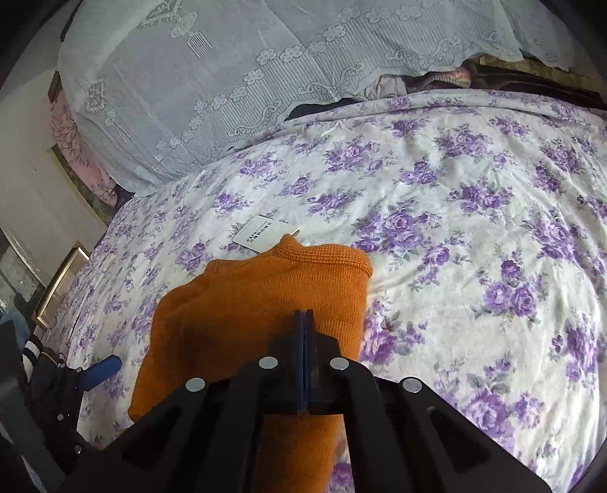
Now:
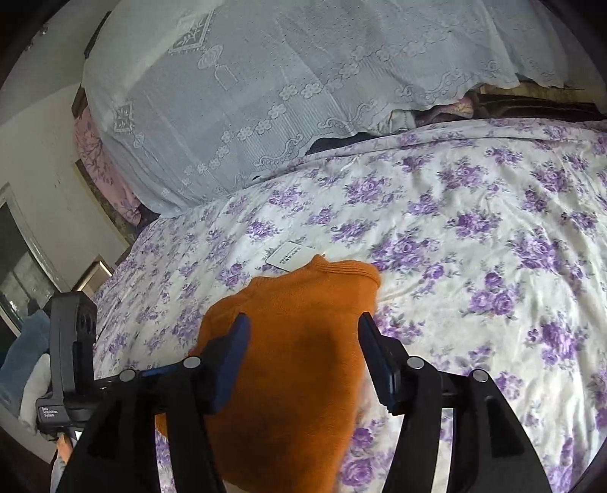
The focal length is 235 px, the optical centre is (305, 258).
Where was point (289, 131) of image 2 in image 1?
[266, 98]
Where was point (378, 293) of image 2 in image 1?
[366, 283]
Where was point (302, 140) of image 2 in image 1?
[281, 107]
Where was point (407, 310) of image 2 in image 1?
[404, 307]
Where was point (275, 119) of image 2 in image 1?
[252, 85]
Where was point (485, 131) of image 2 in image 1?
[487, 100]
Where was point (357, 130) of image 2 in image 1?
[341, 96]
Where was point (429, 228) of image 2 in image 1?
[427, 201]
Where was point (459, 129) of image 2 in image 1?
[458, 96]
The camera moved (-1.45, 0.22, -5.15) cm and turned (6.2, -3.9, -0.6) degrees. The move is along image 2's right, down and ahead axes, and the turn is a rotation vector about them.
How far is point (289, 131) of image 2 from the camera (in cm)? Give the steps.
In image 1: (266, 98)
Lens distortion: too large to triangulate
Estimated depth ≈ 56.9 cm
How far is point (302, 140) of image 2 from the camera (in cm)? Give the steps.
In image 1: (281, 107)
Lens distortion: too large to triangulate
Estimated depth ≈ 58.0 cm
